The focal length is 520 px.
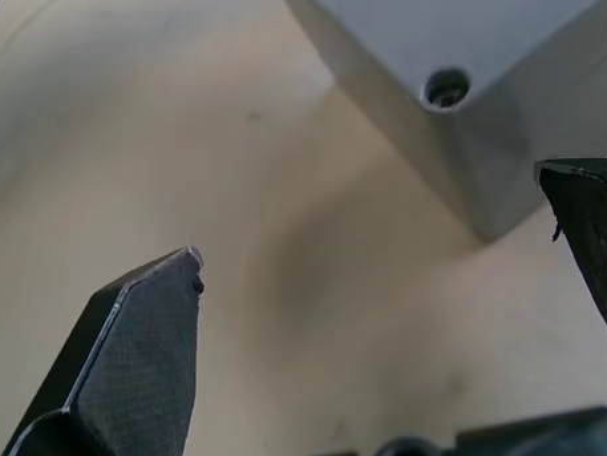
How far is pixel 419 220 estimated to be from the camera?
5.84 inches

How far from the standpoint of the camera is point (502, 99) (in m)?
0.09

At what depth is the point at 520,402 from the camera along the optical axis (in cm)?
12.2

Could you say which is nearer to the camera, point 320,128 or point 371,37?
point 371,37

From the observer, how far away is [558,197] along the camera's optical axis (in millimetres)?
93

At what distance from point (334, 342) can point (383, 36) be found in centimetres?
8.1

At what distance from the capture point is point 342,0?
0.10 metres

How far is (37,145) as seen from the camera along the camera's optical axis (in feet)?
0.75

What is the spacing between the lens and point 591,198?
0.08 m

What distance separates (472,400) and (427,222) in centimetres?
4.8

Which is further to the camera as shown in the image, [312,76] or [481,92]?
[312,76]

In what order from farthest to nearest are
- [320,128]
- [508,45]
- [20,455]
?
[320,128]
[508,45]
[20,455]

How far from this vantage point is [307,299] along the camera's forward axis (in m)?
0.15

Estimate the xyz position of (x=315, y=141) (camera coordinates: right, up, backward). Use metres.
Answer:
(0.004, 0.029, -0.172)

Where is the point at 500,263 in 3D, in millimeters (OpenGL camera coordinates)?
(52, -9, -136)

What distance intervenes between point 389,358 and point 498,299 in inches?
1.25

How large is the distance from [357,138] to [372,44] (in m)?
0.07

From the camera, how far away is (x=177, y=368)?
8.9 centimetres

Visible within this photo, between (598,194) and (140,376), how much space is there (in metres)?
0.07

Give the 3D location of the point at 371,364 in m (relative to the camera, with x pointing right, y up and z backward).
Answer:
(0.018, -0.035, -0.137)

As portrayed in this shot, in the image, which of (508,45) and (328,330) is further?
(328,330)

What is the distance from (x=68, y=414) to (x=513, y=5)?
0.09m

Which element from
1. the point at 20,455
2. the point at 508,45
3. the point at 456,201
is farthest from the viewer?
the point at 456,201
